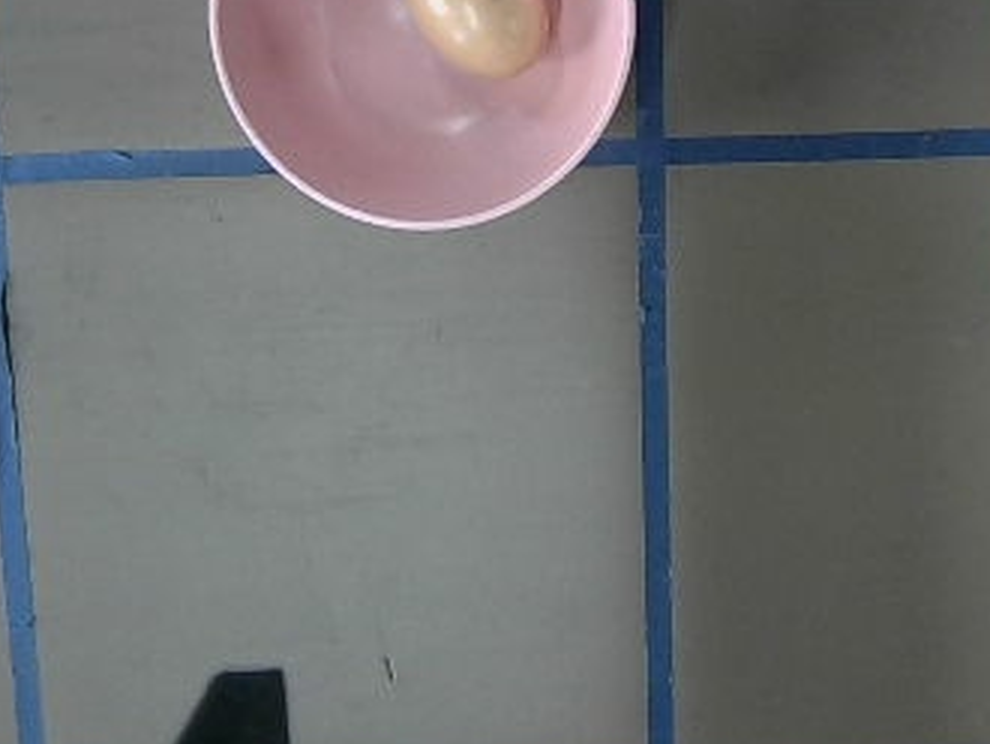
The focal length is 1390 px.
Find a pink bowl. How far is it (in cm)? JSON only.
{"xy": [352, 115], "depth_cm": 47.8}
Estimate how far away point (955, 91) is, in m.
0.49
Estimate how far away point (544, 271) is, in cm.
50.5
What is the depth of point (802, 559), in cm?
51.8
